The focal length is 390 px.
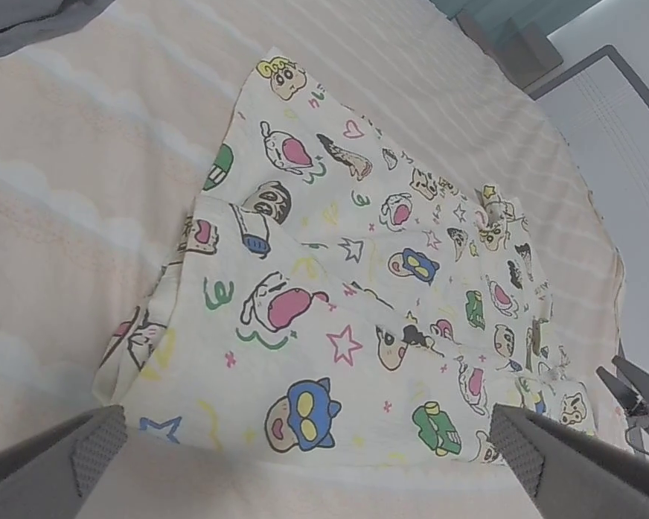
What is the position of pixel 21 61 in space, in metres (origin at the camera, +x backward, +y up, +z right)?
(-0.165, 0.110, -0.173)

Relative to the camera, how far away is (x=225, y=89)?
27.0cm

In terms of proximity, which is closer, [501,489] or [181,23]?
[181,23]

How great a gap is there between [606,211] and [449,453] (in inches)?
46.98

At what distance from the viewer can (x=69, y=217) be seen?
163 millimetres

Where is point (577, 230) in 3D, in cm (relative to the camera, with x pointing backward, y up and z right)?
(-75.1, 5.3, 54.8)

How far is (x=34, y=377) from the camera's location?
13.0 cm

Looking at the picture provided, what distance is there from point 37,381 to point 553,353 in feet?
1.887

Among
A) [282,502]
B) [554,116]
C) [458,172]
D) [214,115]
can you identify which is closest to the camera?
[282,502]

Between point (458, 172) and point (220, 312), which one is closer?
point (220, 312)

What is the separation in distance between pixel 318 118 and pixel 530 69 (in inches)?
60.11

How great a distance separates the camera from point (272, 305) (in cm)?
20.5

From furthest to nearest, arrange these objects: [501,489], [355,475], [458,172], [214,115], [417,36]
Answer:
1. [417,36]
2. [458,172]
3. [501,489]
4. [214,115]
5. [355,475]

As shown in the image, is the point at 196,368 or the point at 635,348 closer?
the point at 196,368

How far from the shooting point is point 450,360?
31.4cm

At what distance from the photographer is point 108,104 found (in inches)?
7.77

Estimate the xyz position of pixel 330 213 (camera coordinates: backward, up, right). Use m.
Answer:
(-0.285, 0.034, 0.004)

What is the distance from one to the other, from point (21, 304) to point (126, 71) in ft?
0.529

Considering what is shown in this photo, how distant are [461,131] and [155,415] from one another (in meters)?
0.659

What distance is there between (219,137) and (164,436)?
0.187 metres

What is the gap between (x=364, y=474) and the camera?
22.6 centimetres

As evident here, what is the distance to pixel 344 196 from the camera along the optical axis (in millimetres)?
306

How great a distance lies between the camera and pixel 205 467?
16.6 cm
